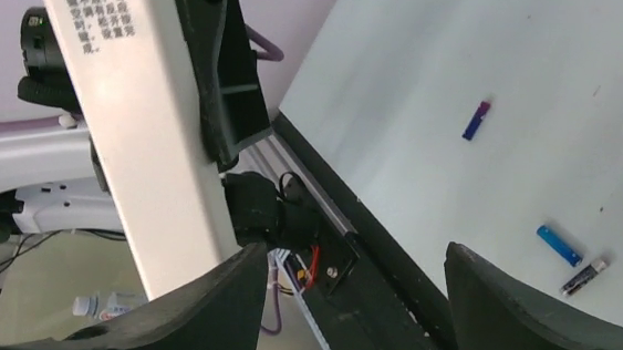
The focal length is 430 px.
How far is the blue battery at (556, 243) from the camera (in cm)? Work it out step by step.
Actual size: about 4.3 cm
Edge pixels: (539, 227), (578, 263)
Size in the image = sqrt((578 - 539)^2 + (263 - 227)^2) = 53 px
Distance from the camera = focal length * actual size / size in the image = 430 * 4.3 / 53 = 34.9 cm
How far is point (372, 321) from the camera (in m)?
0.497
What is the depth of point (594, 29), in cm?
38.8
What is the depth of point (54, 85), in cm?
25.9
